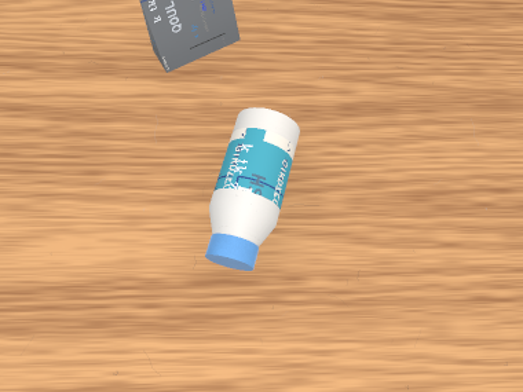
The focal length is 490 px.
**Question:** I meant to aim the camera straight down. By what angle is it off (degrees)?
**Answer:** 19

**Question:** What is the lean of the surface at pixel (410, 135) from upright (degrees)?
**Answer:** 90

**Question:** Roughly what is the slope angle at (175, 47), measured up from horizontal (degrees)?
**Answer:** 70

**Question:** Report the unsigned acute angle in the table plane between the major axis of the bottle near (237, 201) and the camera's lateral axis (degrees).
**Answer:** 76

